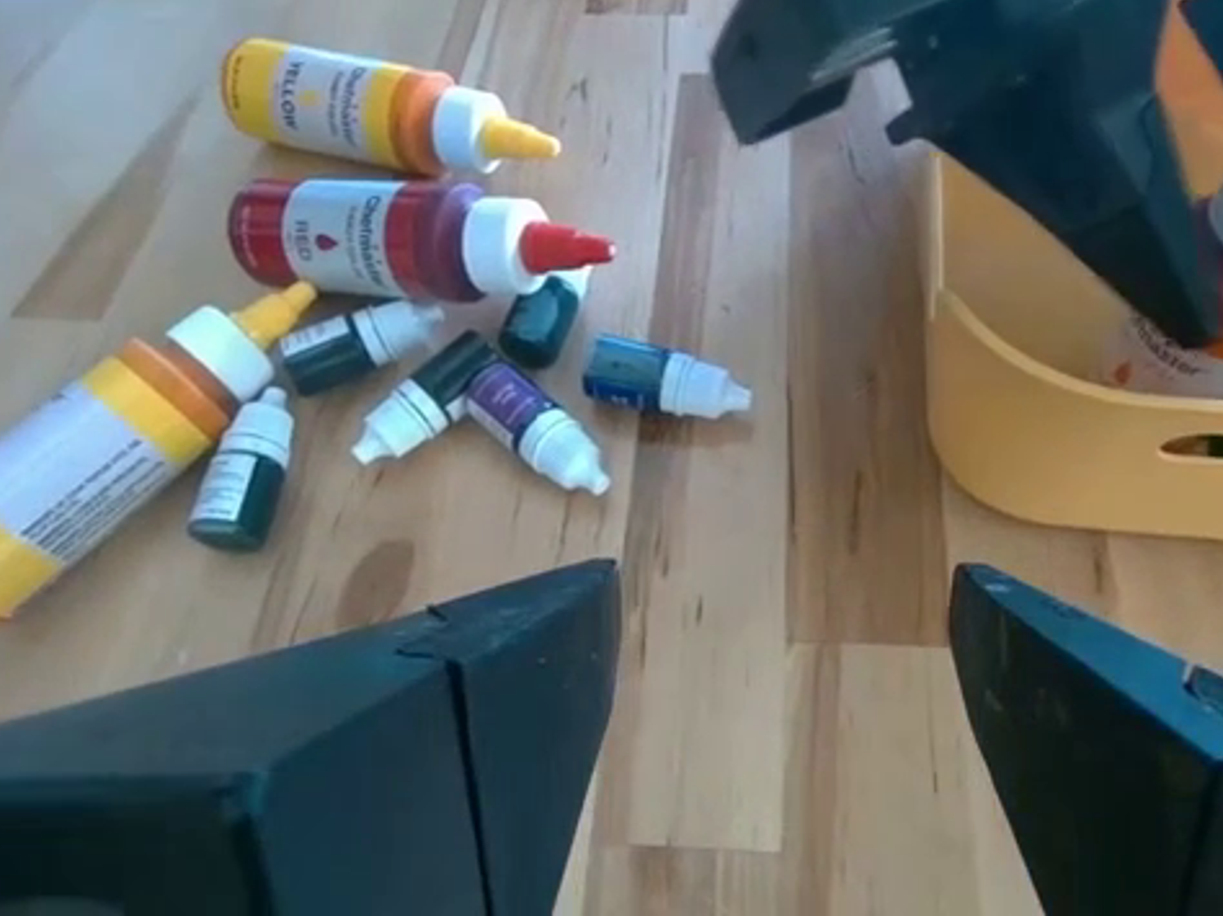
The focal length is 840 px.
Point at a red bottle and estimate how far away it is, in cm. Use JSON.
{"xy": [419, 241], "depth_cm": 23.5}
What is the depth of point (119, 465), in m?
0.217
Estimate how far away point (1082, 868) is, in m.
0.076
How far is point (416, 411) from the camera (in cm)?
23.6
